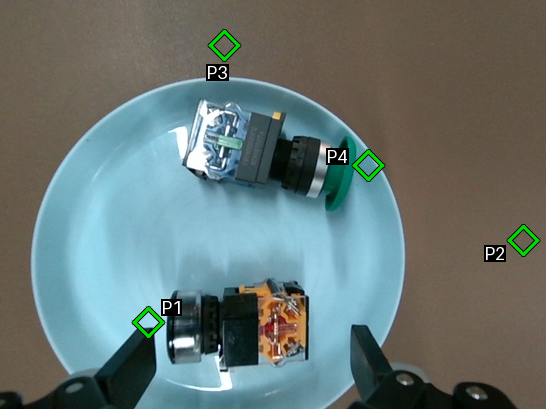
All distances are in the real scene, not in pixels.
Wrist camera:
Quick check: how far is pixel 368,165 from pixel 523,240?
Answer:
11.6 cm
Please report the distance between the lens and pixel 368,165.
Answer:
17.2 cm
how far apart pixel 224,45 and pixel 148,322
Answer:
15.6 cm
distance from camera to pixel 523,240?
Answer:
20.2 cm
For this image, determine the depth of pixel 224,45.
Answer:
18.0 cm
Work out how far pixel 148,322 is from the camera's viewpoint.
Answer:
17.9 cm
